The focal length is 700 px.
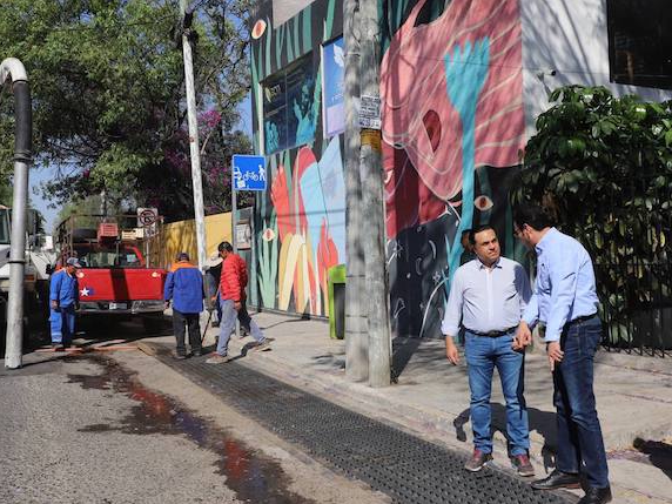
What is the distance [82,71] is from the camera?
24191 mm

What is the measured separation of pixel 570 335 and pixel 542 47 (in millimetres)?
6825

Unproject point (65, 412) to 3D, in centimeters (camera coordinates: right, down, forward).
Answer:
(-281, 167, 743)

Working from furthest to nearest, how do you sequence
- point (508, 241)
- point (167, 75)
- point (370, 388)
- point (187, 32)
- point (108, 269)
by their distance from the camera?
1. point (167, 75)
2. point (187, 32)
3. point (108, 269)
4. point (508, 241)
5. point (370, 388)

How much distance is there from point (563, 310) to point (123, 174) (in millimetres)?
22622

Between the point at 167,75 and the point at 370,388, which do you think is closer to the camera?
the point at 370,388

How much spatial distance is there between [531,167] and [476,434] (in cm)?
466

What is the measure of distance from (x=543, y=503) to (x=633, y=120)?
5881 millimetres

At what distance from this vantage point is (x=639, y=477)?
4.82 metres

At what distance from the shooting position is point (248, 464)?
18.0ft

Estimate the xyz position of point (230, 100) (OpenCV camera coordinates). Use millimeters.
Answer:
(-4175, -6027, 27981)

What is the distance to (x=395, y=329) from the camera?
12488mm

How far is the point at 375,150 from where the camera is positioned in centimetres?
823

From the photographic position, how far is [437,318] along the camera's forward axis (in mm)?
11366

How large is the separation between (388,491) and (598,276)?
520cm

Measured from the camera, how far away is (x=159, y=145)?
2555 cm

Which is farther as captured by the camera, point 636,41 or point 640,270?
point 636,41

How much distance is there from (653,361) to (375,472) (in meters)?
4.39

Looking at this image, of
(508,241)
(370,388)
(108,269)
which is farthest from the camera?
(108,269)

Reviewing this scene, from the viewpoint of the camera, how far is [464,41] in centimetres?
1096

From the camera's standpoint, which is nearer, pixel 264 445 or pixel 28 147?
pixel 264 445

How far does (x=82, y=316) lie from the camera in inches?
640

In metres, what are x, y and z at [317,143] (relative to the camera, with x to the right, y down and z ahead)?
(-0.40, -2.36, 15.37)
